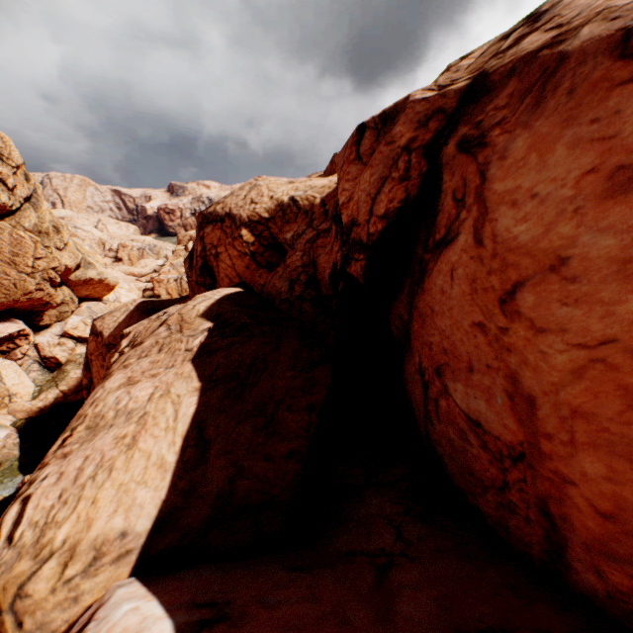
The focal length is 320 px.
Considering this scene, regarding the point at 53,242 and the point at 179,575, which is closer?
the point at 179,575

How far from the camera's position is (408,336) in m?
10.4

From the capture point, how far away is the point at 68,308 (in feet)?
141

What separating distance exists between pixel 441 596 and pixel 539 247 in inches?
235

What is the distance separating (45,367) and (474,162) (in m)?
51.0

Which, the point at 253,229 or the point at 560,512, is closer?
the point at 560,512

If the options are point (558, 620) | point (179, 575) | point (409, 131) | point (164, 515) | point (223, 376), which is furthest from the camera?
point (223, 376)

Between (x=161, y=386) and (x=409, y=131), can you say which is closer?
(x=409, y=131)

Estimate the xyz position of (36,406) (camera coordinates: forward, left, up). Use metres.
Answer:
(34.97, 30.98, -9.89)

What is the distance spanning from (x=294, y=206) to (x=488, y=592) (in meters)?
16.1

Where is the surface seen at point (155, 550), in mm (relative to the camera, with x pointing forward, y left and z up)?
(7023, 3567, -5191)

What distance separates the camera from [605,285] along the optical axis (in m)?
4.30

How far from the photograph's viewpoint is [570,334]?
4672 mm

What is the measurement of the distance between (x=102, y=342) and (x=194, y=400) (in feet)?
67.3

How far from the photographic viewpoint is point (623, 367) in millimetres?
4031

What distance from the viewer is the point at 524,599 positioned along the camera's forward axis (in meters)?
5.06

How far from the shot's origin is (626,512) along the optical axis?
392 cm

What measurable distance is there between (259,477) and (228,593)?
2494 mm

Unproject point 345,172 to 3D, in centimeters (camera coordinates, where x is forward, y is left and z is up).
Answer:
(1138, -105, 518)

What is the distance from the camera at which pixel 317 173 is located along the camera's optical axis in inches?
1268

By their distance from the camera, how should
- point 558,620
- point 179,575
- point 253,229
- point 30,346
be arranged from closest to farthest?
1. point 558,620
2. point 179,575
3. point 253,229
4. point 30,346

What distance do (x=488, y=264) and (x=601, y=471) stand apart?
3.81 meters

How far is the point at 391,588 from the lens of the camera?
5.46 metres
